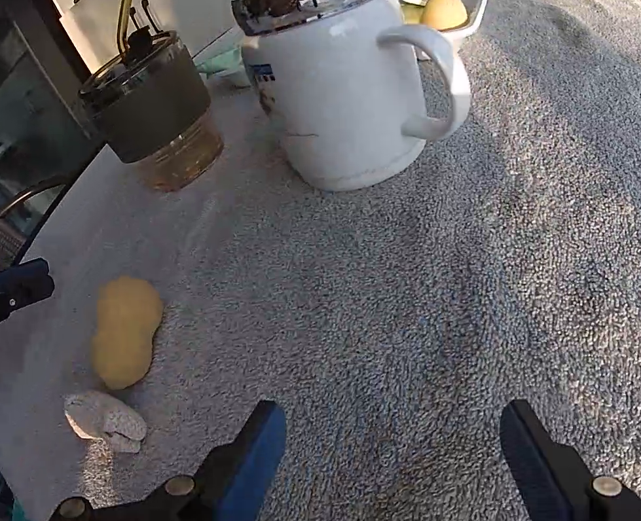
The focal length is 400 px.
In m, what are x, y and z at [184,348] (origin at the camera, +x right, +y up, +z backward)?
(-0.072, -0.044, -0.198)

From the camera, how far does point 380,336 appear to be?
161 mm

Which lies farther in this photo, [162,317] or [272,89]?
[162,317]

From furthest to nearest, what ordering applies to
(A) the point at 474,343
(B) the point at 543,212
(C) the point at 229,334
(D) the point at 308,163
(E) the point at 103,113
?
(E) the point at 103,113, (D) the point at 308,163, (C) the point at 229,334, (B) the point at 543,212, (A) the point at 474,343

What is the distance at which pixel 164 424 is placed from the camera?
0.17 m

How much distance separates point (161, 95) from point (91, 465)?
0.766 ft

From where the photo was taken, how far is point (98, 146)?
1.707ft

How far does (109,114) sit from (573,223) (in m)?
0.29

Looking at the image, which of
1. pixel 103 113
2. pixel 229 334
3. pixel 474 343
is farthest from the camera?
pixel 103 113

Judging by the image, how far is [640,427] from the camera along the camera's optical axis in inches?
3.81

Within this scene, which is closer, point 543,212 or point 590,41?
point 543,212

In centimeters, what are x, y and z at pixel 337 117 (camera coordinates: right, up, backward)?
(0.6, 7.0, -18.8)

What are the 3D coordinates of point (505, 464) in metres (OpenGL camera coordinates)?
(0.060, -0.068, -0.111)

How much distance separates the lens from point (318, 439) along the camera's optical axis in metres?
0.14

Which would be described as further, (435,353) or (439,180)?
(439,180)

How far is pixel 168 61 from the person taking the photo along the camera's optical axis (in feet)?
0.80

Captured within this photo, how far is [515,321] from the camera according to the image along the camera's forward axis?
14.2 cm

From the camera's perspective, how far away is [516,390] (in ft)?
0.41

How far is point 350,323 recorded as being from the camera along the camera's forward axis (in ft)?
0.56

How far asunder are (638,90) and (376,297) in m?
0.25

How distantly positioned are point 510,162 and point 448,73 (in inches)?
2.67

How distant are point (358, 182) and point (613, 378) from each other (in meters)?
0.16

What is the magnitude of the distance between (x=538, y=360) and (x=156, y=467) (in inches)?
6.87
